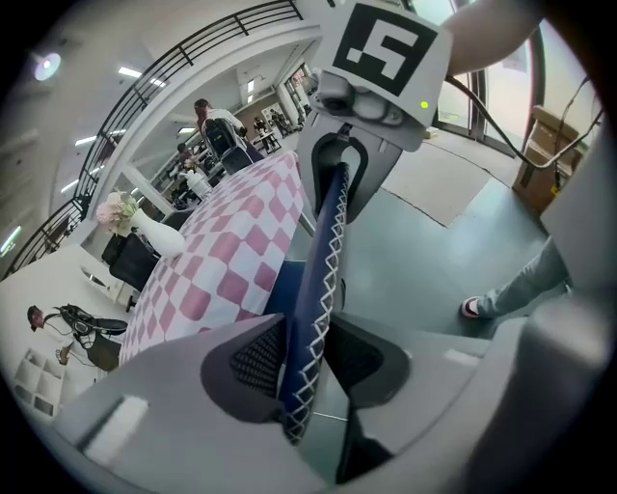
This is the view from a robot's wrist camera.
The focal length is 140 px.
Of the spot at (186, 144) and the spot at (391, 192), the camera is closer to the spot at (391, 192).
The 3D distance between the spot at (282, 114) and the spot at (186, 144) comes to 4378 mm.
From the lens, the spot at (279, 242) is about 483 mm away.
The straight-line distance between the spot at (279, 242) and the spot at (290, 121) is 6837 mm.
